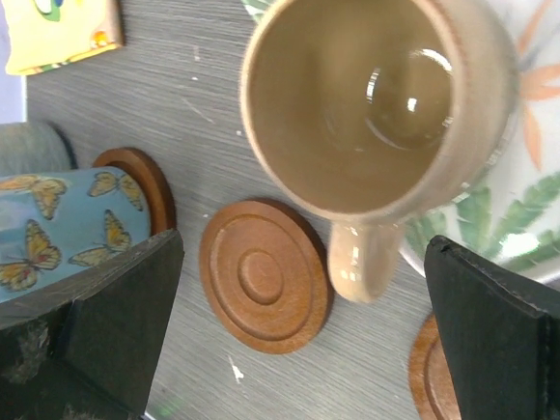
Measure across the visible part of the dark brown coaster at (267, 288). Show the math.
Real size ~ 10.7 cm
Edge pixels: (250, 201), (280, 352)
Apparent size = sqrt((280 - 250)**2 + (352 - 201)**2) = 154 px
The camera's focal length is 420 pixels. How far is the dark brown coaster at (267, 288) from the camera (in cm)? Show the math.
Distance = focal length * real size / apparent size = 420 * 10.7 / 154 = 29.2 cm
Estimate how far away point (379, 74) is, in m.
0.205
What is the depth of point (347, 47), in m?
0.185
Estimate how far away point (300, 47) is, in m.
0.169
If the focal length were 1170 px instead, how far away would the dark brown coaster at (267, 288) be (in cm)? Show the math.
Distance = focal length * real size / apparent size = 1170 * 10.7 / 154 = 81.3 cm
